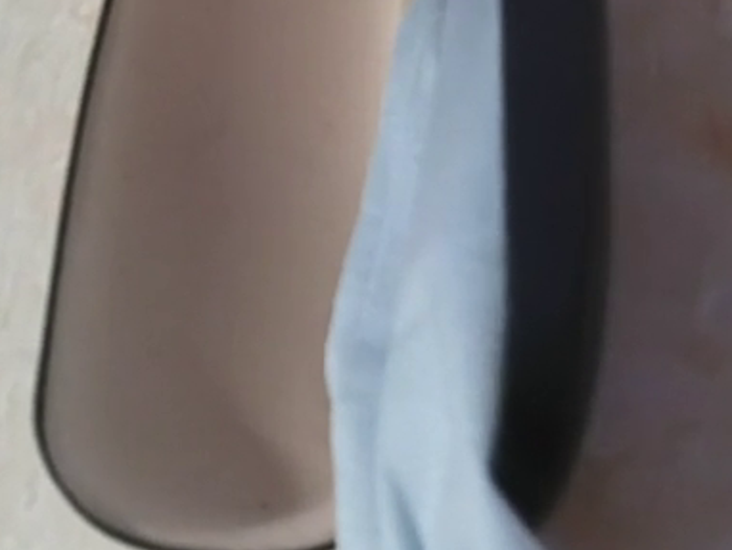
<question>Looking at this photo, what's the depth of the point at 677,370 (centimetres)?</question>
<answer>13.3</answer>
<question>How far is the point at 677,370 to the point at 460,514 (centimetres)?</question>
<answer>4.3</answer>
<question>what is distance between the point at 512,62 and the point at 533,476
Use centimetres.</question>
<answer>4.5</answer>
